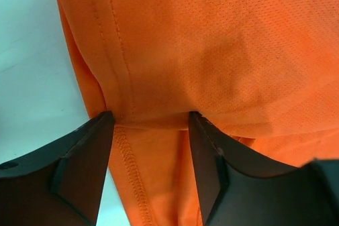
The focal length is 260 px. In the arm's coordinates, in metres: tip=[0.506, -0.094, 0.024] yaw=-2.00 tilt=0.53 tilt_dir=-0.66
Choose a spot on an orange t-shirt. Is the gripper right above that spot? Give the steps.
Orange t-shirt: at (250, 25)
Spot straight below the gripper: (149, 117)
Error right in the picture ≈ 0.047 m
Error up in the picture ≈ 0.053 m
Picture right, in the arm's axes = (cos(yaw), sin(yaw)) = (cos(-2.00), sin(-2.00)) = (-0.416, -0.909)
Picture up, in the arm's axes = (-sin(yaw), cos(yaw)) = (0.909, -0.416)
Move = error right × picture right + error up × picture up = 0.047 × (-0.416, -0.909) + 0.053 × (0.909, -0.416) = (0.029, -0.065) m
Goal = tip + move = (0.506, -0.094) + (0.029, -0.065) = (0.535, -0.159) m
Length of the move = √(0.029² + (-0.065)²) = 0.071 m
Lined up (within 0.02 m)? 0.071 ≥ 0.02, so no
